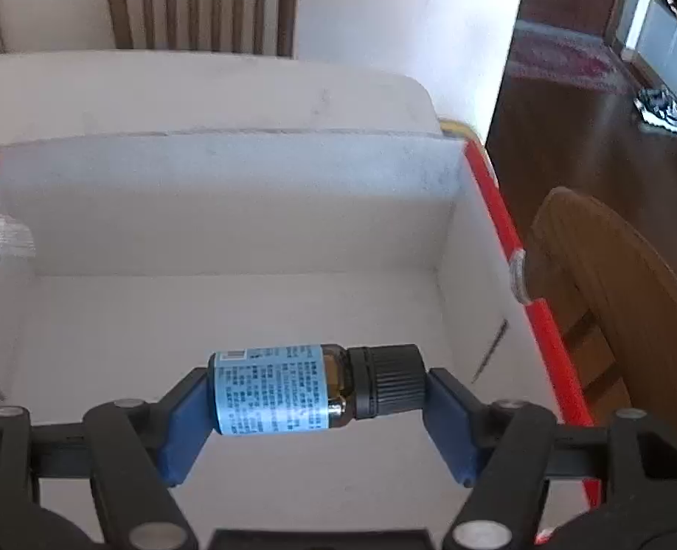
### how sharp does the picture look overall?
it's a bit soft and grainy, so the fine print is hard to read.

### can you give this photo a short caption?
gripper holding a small labelled bottle

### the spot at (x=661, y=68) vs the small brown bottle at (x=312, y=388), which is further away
The spot at (x=661, y=68) sits farther back.

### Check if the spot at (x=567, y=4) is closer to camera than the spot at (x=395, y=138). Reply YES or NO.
NO.

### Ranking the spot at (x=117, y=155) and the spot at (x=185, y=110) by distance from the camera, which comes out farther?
The spot at (x=185, y=110).

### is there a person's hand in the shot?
no, there's no hand in view, just the gripper.

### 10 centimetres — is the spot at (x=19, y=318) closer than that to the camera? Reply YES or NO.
NO.

